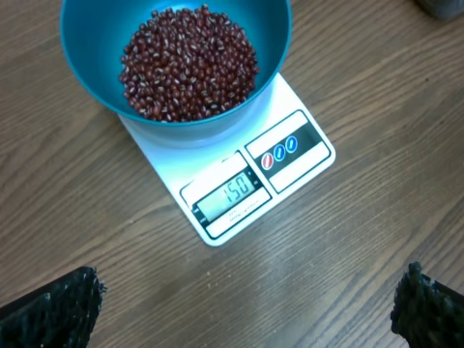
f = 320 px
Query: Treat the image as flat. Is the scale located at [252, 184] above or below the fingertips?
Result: The scale located at [252, 184] appears above the fingertips in the image.
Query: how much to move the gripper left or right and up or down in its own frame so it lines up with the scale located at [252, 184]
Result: The gripper should go 0.1 cm left and 6.6 cm down.
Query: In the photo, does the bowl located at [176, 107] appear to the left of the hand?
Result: Yes
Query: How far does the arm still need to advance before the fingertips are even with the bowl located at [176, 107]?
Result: 19.0 cm.
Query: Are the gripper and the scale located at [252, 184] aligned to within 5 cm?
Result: No
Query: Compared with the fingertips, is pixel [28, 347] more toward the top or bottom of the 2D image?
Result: Pixel [28, 347] is nearer the bottom of the 2D image than the fingertips.
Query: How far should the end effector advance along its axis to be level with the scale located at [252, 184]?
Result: 19.1 cm more.
